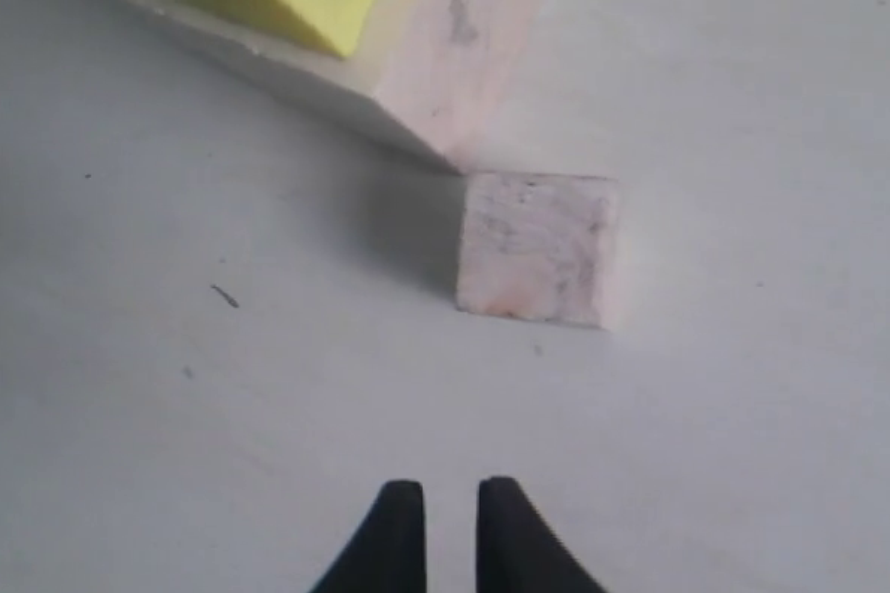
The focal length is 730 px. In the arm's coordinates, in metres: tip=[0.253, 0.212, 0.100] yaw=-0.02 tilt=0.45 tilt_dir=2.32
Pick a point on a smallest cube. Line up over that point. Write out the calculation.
Smallest cube: pixel (538, 242)
Spot straight below the gripper: (556, 423)
Offset right in the picture ~ -0.001 m
Offset up in the picture ~ 0.054 m
Picture right, in the arm's axes = (cos(yaw), sin(yaw)) = (cos(-0.02), sin(-0.02)) = (1.000, -0.020)
Picture up, in the arm's axes = (-sin(yaw), cos(yaw)) = (0.020, 1.000)
Move = offset right * picture right + offset up * picture up = -0.001 * (1.000, -0.020) + 0.054 * (0.020, 1.000) = (0.000, 0.054) m
Target = tip + move = (0.253, 0.212) + (0.000, 0.054) = (0.253, 0.266) m
Length of the move = sqrt(0.000**2 + 0.054**2) = 0.054 m
Lined up already (within 0.02 m)? 0.054 >= 0.02, so no
